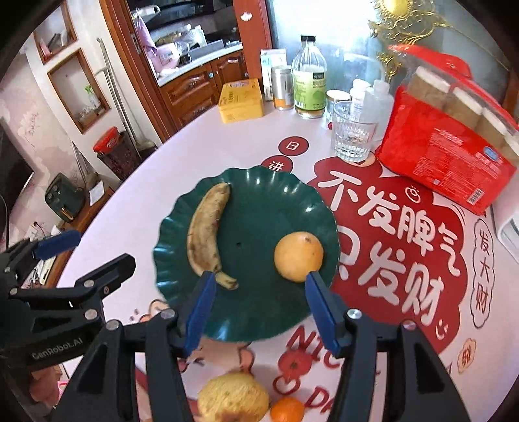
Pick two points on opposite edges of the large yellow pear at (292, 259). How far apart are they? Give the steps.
True span ≈ 5.5 cm
Edges: (278, 271), (318, 239)
Span in the image = sqrt((318 - 278)^2 + (271 - 239)^2) = 51 px
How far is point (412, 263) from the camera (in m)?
0.213
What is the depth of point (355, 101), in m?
0.328
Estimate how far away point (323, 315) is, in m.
0.078
